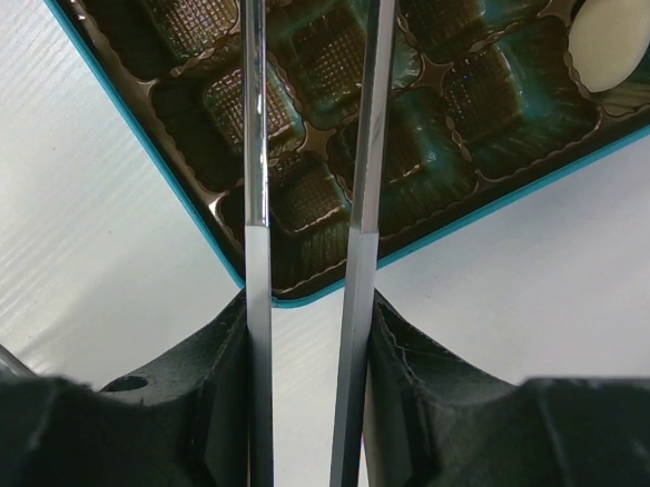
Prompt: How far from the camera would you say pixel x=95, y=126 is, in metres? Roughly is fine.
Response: About 0.21 metres

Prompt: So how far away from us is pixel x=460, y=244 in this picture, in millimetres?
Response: About 228 millimetres

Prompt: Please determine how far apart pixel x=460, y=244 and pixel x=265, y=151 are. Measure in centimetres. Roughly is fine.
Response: About 15 centimetres

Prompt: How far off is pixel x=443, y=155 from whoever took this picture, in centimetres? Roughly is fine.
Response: About 19 centimetres

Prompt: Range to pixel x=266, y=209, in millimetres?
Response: About 100 millimetres

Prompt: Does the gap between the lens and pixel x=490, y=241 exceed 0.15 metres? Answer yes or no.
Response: Yes

